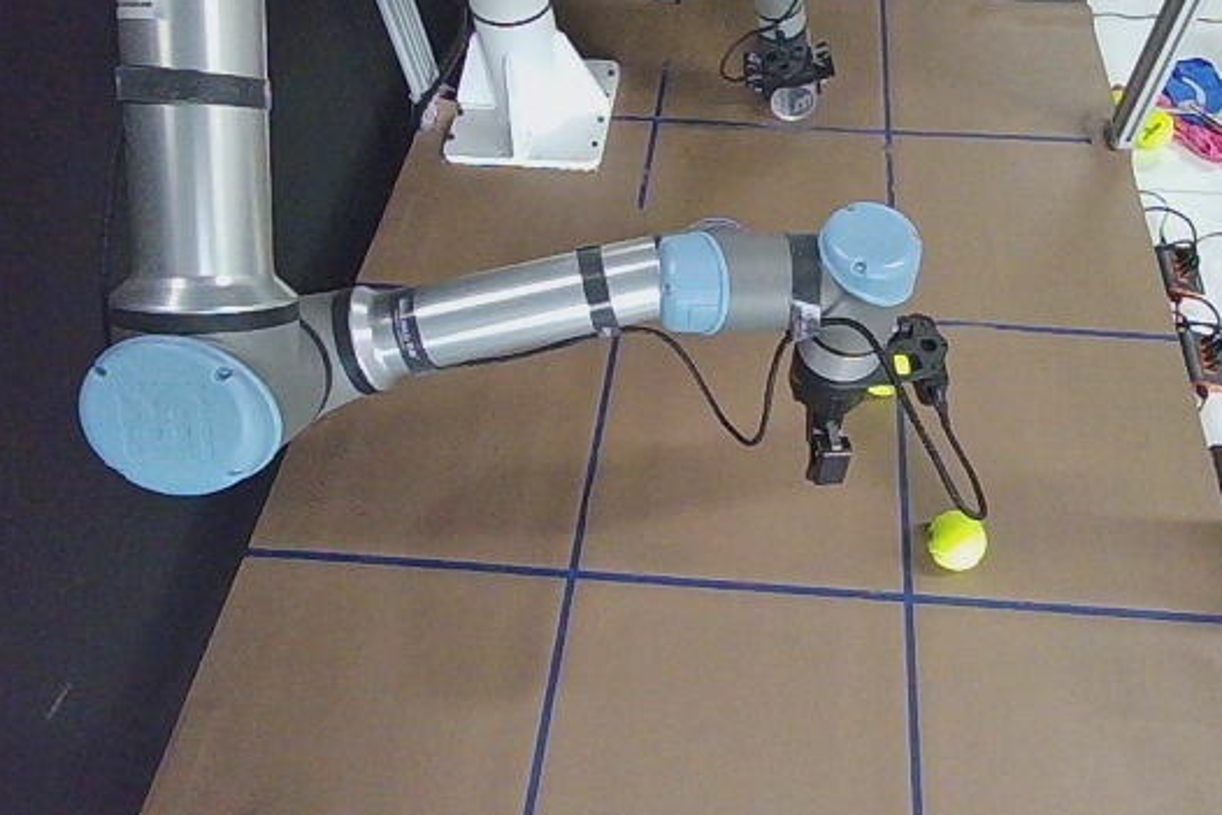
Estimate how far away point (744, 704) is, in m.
0.937
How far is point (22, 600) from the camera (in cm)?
81.2
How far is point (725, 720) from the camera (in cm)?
93.0
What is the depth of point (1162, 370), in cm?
118.7
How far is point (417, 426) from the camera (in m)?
1.137
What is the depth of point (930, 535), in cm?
102.5
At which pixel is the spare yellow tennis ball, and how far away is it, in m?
(1155, 131), 1.552 m
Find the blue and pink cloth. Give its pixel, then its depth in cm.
(1199, 82), 167.8 cm
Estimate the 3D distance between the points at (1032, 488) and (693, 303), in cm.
65.2
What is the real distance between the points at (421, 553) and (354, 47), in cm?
84.4
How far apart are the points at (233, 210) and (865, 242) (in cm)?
43.4
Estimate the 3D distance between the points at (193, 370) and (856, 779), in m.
0.733
